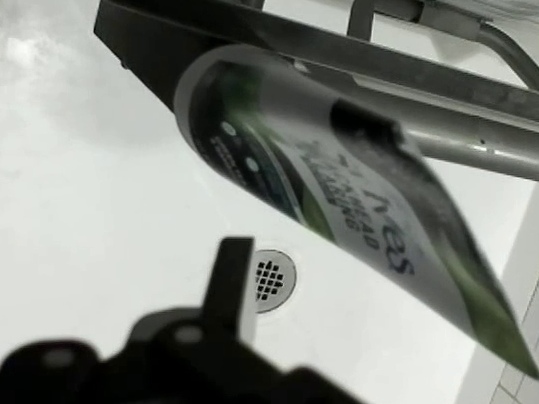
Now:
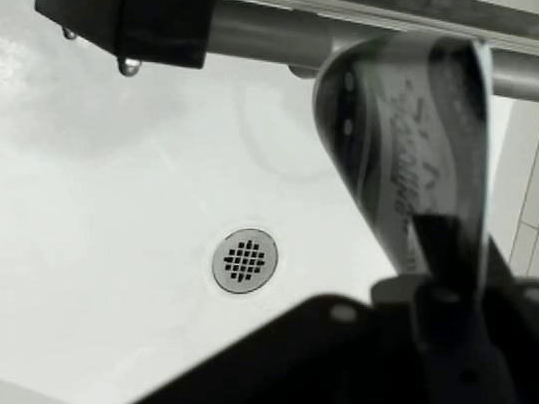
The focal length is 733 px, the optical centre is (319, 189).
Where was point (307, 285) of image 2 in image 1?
[318, 314]
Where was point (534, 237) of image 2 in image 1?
out of view
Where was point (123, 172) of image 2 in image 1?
[153, 181]
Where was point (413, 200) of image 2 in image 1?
moved
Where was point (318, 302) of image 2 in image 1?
on the gripper
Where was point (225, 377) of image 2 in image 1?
on the gripper
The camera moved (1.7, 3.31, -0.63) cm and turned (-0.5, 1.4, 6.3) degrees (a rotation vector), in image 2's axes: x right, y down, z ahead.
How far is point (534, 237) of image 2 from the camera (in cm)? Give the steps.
In image 1: out of view, so can't triangulate
Estimated depth ≈ 136.8 cm
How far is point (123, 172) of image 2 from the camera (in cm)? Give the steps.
In image 1: (153, 181)
Lens distortion: small
Corrected for the turn = (153, 181) rotated by (0.5, -1.4, -6.3) degrees = (134, 194)
Parallax in y = 194 - 172 = 22 px
Pixels from centre = 194 - 189 = 5 px
Depth = (focal length × move down - pixels from centre × move ahead) / parallax = (733 × 3.31 - 5 × (-0.63)) / 22 = (2426.23 - (-3.15)) / 22 = 2429.38 / 22 = 110.4 cm
